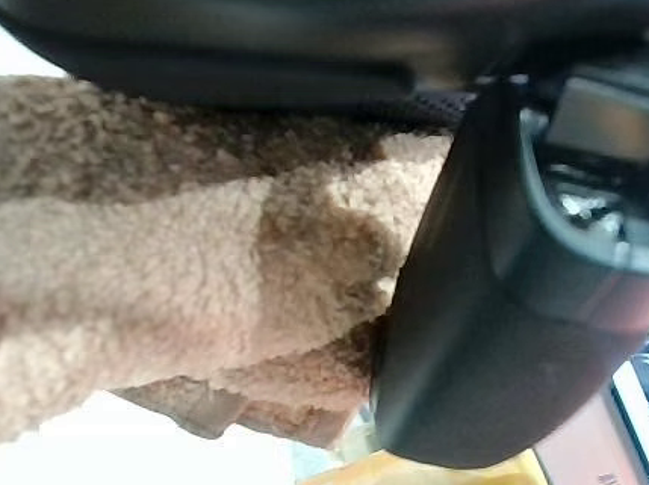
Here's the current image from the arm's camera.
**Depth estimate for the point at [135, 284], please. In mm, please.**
69

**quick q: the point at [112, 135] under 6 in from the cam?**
Yes.

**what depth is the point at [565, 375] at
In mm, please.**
60

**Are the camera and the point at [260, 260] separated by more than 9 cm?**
No.

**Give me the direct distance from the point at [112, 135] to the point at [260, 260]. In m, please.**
0.028

